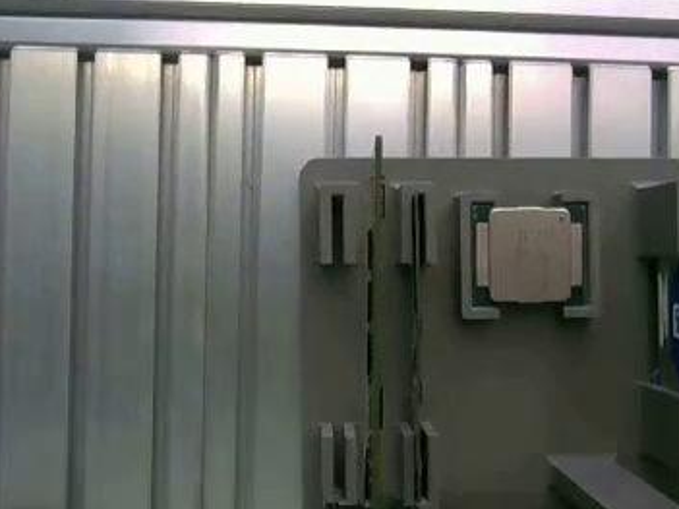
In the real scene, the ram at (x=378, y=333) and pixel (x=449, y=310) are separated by 36 mm, point to point.
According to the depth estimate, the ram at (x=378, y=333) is 351 mm from the camera.
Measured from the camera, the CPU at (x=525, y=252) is 347 mm away.
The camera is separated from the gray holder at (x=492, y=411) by 359 mm.
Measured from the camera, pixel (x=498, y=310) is 349 mm away.
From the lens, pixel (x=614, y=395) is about 363 mm away.
